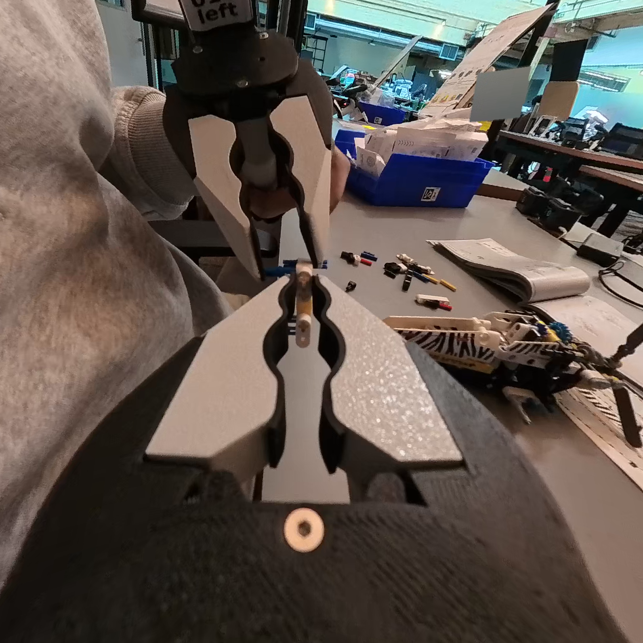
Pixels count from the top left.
Could you tell me how far apart the instruction booklet at (513, 270) and the part-built zebra-striped helicopter at (505, 341) really are?
A. 36.8 inches B. 17.7 inches C. 4.1 inches D. 8.5 inches
Answer: D
Could you tell me how far apart the spot at pixel (5, 244) and the spot at pixel (230, 404) really are?
A. 4.9 inches B. 2.6 inches C. 17.8 inches D. 9.3 inches
Answer: A
Could you tell me how far apart the spot at pixel (150, 425) and the spot at pixel (495, 499) really are?
A. 0.7 inches B. 2.7 inches C. 5.2 inches D. 1.4 inches
Answer: B
